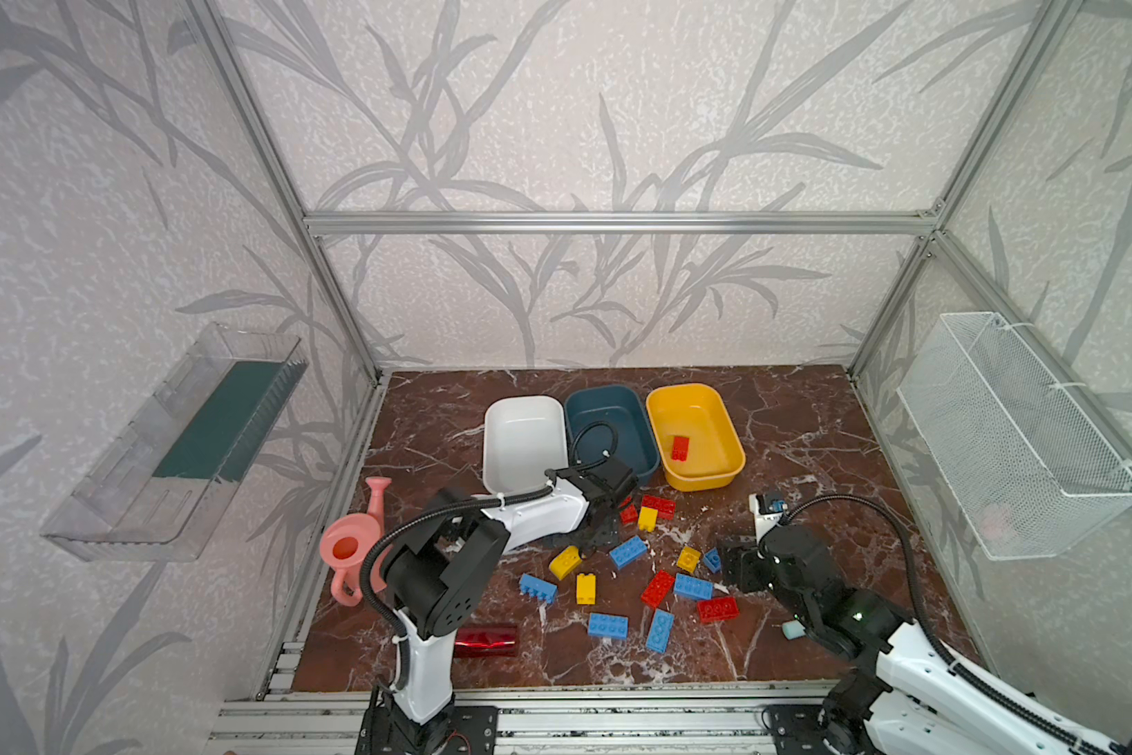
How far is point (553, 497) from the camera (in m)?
0.634
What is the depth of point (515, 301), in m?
1.126
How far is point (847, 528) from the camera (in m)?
0.968
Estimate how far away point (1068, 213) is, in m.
0.731
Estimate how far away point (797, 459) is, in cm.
107.0
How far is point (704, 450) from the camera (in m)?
1.077
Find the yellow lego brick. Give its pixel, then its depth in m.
(585, 585), 0.870 m
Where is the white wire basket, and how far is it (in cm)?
(1025, 484), 77.7 cm
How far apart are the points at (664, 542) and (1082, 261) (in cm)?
75.1
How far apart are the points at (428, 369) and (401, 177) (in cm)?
46.0
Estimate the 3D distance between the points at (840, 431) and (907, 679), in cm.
67.3
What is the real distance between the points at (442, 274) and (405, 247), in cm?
8.7
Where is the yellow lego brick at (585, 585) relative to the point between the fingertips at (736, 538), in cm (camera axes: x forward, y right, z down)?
4.2, -24.6, 9.2
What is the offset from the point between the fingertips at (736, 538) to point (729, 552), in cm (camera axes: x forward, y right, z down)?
-9.4, -3.6, -0.2
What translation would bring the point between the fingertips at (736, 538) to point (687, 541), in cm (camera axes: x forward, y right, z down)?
12.3, -5.6, 3.5
